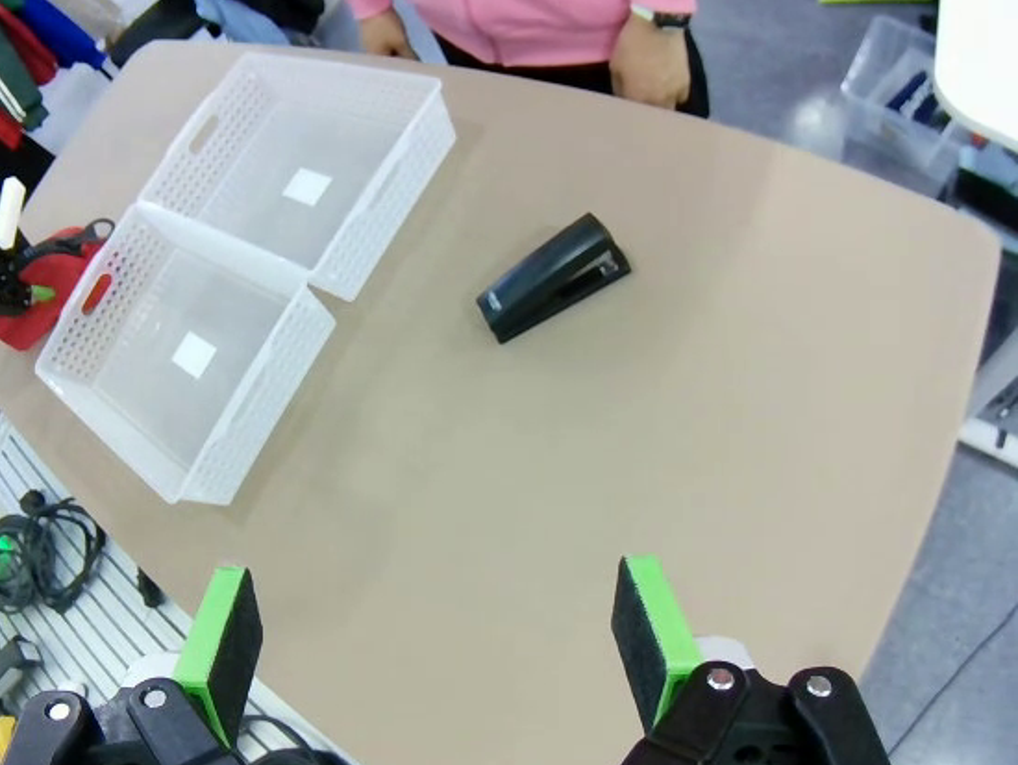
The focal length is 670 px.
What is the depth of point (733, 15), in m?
1.62
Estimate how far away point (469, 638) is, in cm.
45.8
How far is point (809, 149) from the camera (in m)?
1.40
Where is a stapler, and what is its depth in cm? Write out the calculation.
Position in the image: (556, 276)
Endpoints: (486, 321), (614, 239)
Apparent size = √((614 − 486)² + (321 − 239)²) = 152 px
Physical size ≈ 11.3 cm
Depth = focal length × physical size / apparent size = 670 × 11.3 / 152 = 49.8 cm
